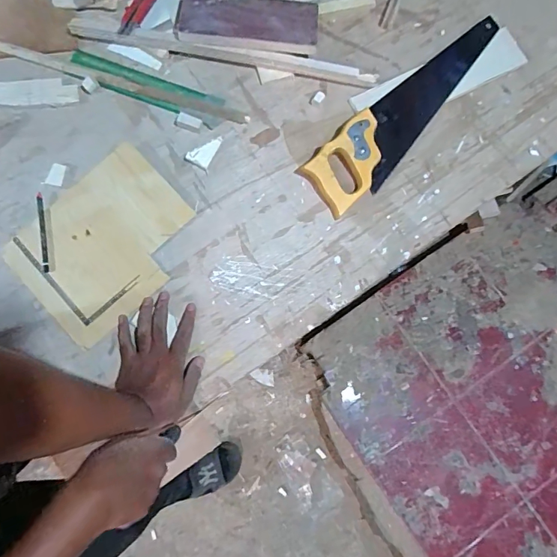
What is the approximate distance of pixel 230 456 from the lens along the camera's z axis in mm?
1219

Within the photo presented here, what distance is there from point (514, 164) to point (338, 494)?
0.99 m

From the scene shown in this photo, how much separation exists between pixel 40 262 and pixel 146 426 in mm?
288

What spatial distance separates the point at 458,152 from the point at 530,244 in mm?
787

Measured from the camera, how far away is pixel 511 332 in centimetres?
122.6

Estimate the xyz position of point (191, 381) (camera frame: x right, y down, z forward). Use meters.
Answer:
(-0.118, 0.139, 0.564)

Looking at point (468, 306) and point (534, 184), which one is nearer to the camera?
point (468, 306)

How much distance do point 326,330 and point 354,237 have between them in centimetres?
61.0

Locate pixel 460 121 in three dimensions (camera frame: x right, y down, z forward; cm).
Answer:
(29.0, -25.1, 67.1)

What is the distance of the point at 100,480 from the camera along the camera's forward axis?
40.2cm

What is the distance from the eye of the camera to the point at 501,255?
127.6 cm

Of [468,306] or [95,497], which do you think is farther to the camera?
[468,306]

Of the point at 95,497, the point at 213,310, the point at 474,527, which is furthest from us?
the point at 474,527

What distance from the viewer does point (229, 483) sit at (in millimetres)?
1205

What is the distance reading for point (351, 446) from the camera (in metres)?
1.15

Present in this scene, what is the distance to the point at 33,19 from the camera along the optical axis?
0.67 m

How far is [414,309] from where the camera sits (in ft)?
4.02

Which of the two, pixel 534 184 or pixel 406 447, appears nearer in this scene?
pixel 406 447

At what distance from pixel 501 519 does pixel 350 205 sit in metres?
1.02

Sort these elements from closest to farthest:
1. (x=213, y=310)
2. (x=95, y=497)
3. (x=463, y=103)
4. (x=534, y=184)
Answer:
(x=95, y=497) < (x=213, y=310) < (x=463, y=103) < (x=534, y=184)

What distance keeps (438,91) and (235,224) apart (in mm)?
390

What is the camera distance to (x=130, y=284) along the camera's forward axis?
0.60 m

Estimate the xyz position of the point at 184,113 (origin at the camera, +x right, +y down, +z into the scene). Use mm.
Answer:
(-146, -256, 645)
